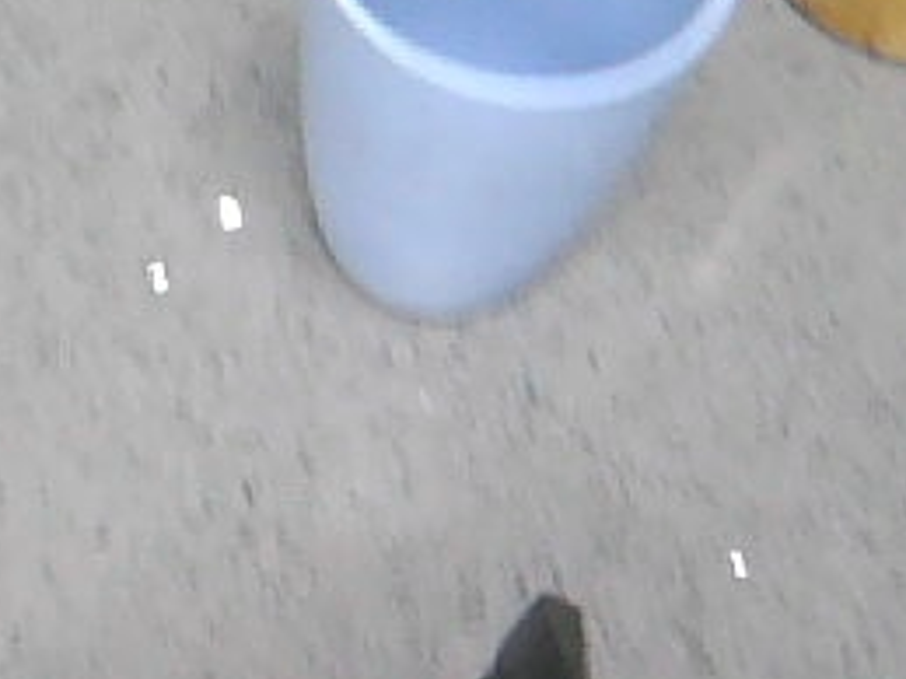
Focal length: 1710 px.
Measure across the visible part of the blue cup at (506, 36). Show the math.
Physical span: about 7.3 cm
Edges: (302, 36), (715, 36)
Span in pixels = 715 - 302 = 413 px
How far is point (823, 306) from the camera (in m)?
0.402
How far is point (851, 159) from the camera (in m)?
0.421
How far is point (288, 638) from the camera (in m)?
0.358
